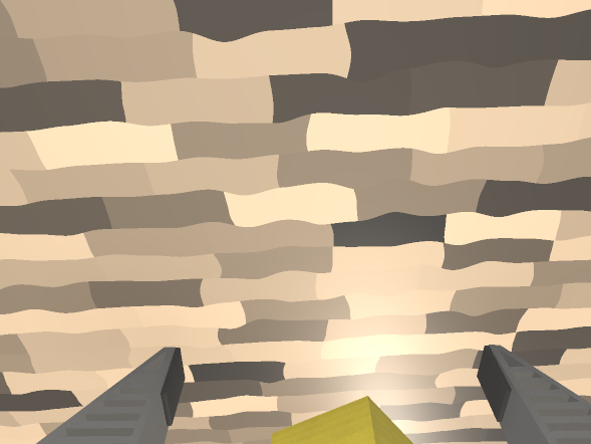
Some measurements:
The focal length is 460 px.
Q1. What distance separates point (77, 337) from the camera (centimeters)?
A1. Measured from the camera, point (77, 337) is 14.3 cm away.

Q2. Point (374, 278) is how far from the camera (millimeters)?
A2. Point (374, 278) appears at a camera distance of 131 mm.

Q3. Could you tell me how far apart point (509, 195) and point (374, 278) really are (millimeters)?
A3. Straight-line distance, point (509, 195) to point (374, 278): 43 mm.

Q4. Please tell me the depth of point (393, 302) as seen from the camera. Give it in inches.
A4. In camera coordinates, point (393, 302) has a depth of 5.4 in.

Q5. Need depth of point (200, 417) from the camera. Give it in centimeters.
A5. Measured from the camera, point (200, 417) is 17.0 cm away.

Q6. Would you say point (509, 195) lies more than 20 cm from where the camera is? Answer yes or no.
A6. No.

